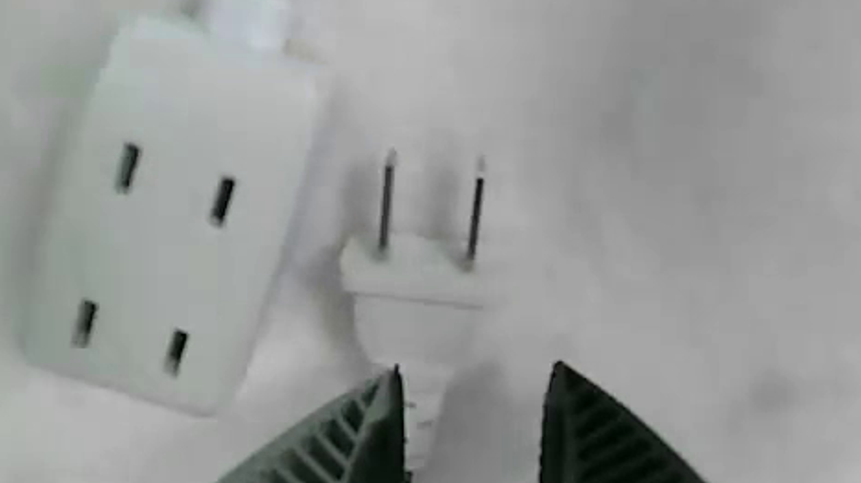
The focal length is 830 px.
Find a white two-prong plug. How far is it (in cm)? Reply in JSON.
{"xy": [419, 290], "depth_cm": 13.0}
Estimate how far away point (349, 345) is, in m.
0.139
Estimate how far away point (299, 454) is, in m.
0.107
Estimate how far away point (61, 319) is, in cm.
13.1
